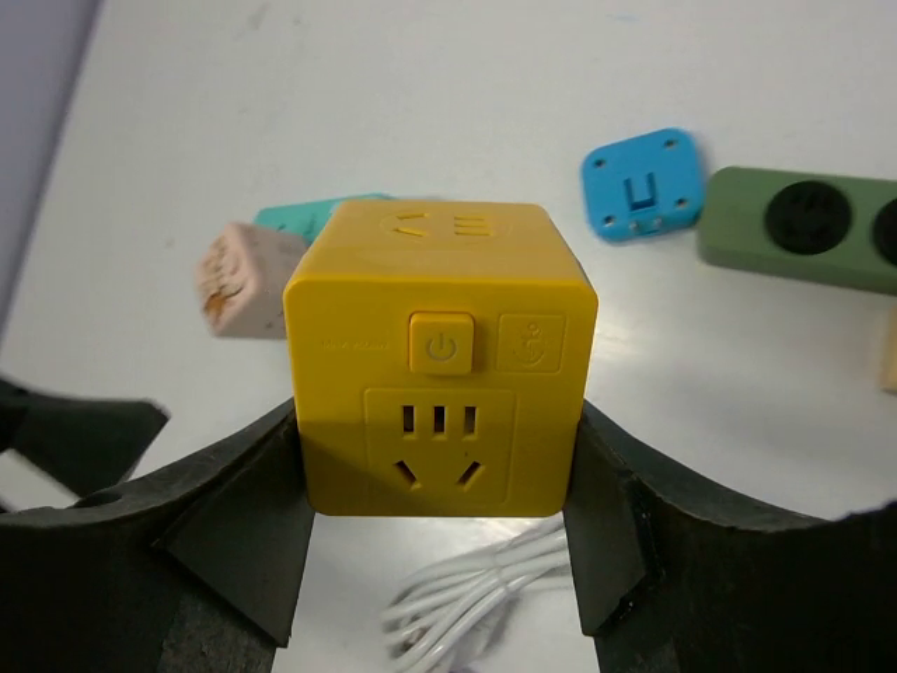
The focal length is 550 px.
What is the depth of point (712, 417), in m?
0.295
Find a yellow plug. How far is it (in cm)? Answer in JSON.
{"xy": [440, 316], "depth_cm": 10.0}
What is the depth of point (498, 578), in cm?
29.8
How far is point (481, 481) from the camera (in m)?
0.118
